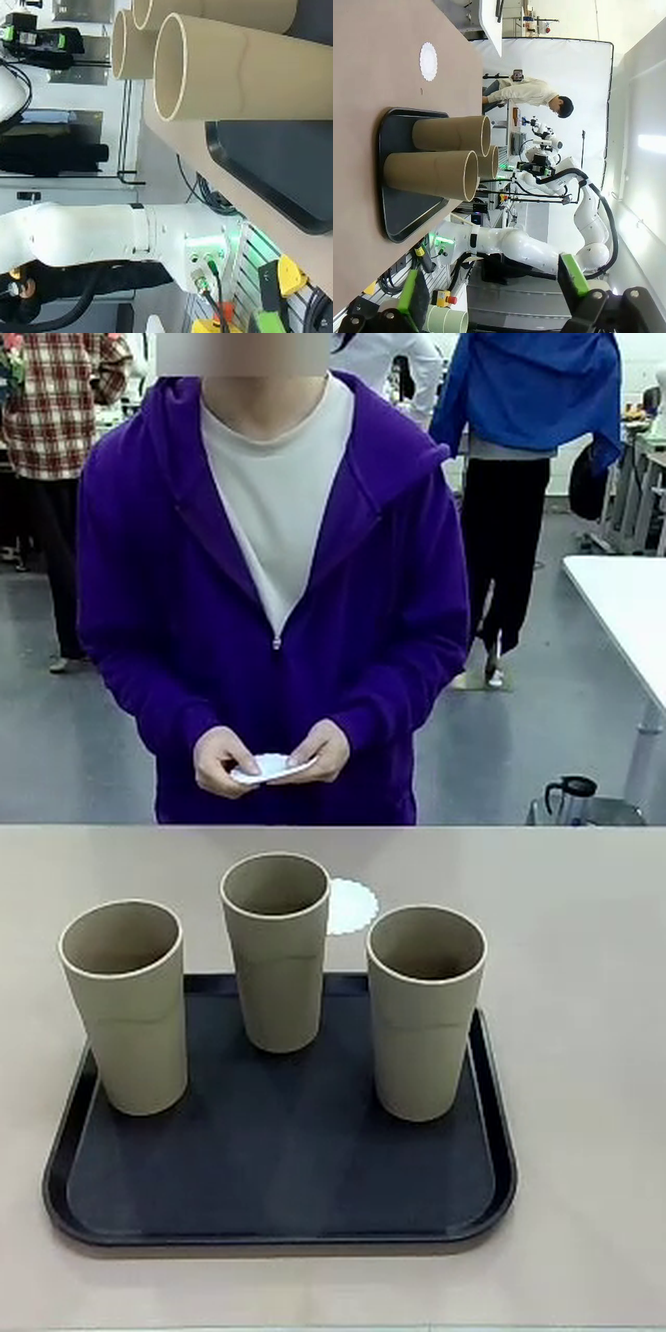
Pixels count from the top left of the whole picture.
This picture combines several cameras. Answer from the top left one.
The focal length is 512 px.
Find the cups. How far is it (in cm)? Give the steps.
Pixel: (252, 85)
Endpoints: (252, 28), (252, 120)
Span in pixels = 120 - 28 = 92 px
Actual span ~ 7.3 cm
Distance from the camera = focal length * actual span / span in pixels = 512 * 7.3 / 92 = 40.6 cm
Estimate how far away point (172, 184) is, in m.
3.562
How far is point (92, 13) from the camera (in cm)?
407.2
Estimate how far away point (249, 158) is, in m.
0.599
